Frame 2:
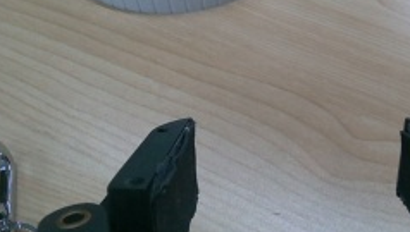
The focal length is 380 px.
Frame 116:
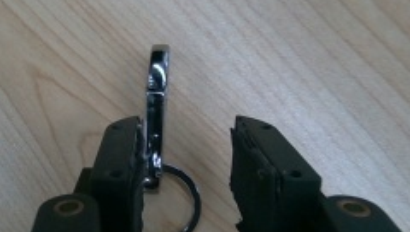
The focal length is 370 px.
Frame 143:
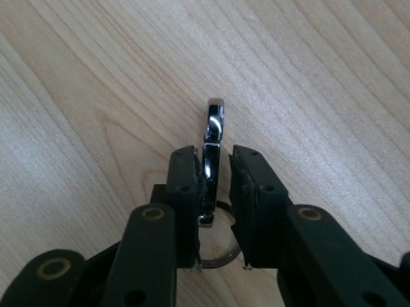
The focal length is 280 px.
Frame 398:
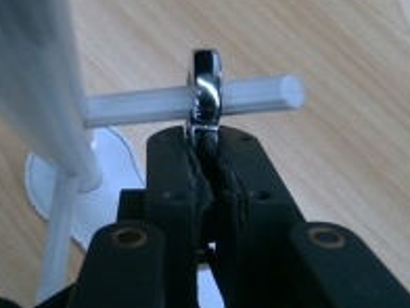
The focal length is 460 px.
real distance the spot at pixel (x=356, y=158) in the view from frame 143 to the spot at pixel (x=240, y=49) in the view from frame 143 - 66 mm
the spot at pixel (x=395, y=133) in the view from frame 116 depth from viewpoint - 139 mm
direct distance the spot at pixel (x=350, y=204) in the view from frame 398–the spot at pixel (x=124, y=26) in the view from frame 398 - 166 mm
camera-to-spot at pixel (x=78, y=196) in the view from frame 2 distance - 180 mm
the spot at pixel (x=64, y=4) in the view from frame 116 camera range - 131 mm
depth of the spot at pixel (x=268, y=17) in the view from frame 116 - 139 mm
